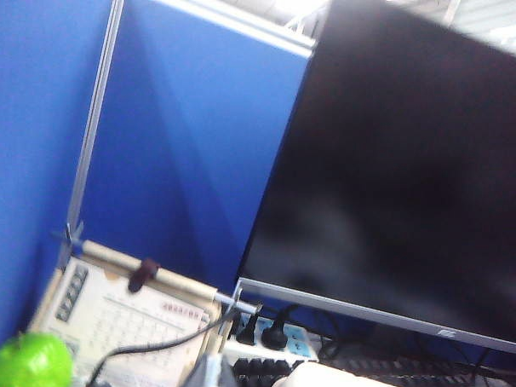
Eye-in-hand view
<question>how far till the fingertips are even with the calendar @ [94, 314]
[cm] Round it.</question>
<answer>24 cm ahead.</answer>
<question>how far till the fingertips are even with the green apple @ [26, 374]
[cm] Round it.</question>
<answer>16 cm ahead.</answer>
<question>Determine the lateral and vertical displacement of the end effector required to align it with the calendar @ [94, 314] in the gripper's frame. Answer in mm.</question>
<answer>The alignment correction needed for the calendar @ [94, 314] in the gripper frame is 162 mm to the left and 228 mm down.</answer>
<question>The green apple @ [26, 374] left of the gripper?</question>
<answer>yes</answer>
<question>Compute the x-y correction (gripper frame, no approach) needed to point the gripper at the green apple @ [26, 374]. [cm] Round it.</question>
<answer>Move the gripper 19 cm to the left and 22 cm down.</answer>
